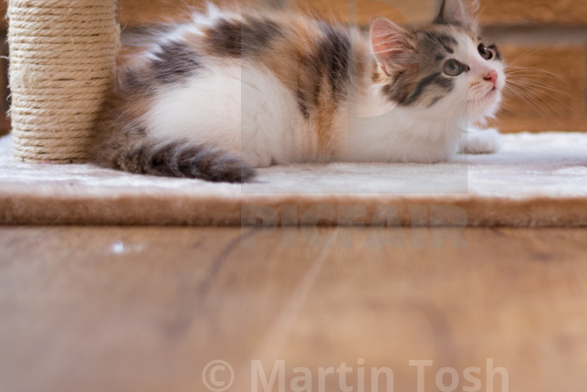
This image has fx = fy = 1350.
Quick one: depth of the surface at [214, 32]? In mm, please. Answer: 958 mm
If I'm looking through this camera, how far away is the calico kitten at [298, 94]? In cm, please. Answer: 94.3 cm
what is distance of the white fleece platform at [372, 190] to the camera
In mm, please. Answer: 835 mm
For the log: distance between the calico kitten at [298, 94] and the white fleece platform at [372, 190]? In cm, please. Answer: 13.2 cm
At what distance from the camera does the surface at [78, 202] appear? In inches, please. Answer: 32.6 in
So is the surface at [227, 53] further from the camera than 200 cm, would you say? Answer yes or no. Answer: no
